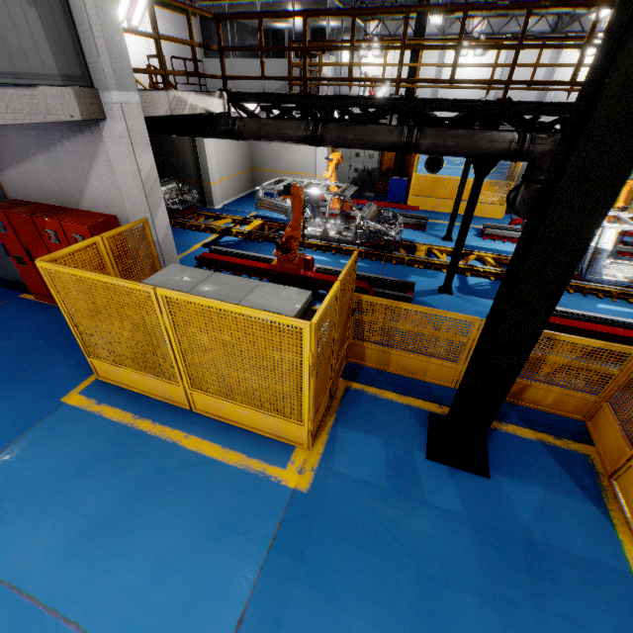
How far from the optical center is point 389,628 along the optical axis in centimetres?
305

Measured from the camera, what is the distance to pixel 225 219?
485 inches

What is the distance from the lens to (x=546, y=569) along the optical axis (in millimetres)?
3473

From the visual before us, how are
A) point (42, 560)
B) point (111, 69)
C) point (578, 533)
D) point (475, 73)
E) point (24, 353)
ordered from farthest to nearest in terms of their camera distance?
point (475, 73), point (24, 353), point (111, 69), point (578, 533), point (42, 560)

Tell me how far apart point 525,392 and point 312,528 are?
3.97 meters

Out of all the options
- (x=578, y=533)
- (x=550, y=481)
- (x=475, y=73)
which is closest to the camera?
(x=578, y=533)

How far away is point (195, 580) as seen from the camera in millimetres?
3318

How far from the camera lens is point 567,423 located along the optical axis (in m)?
5.05

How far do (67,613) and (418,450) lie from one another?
4.30 metres

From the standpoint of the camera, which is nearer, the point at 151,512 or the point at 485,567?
the point at 485,567

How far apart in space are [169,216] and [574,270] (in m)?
12.5

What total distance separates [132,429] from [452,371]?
5.21m

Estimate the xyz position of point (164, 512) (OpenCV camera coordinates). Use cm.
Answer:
(-184, 238, 384)

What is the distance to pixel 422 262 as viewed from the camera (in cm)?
961

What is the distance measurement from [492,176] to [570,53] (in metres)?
11.6

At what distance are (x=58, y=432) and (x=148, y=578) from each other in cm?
268

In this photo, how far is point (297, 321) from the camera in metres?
3.31

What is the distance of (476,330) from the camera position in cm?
486

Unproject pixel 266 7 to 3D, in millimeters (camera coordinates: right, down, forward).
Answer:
(-2092, -12947, 13258)

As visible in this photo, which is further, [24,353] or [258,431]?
[24,353]

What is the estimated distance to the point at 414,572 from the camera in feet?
11.2

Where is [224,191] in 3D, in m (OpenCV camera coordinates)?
(-4.13, -5.58, 14.12)

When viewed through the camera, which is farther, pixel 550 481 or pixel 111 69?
pixel 111 69
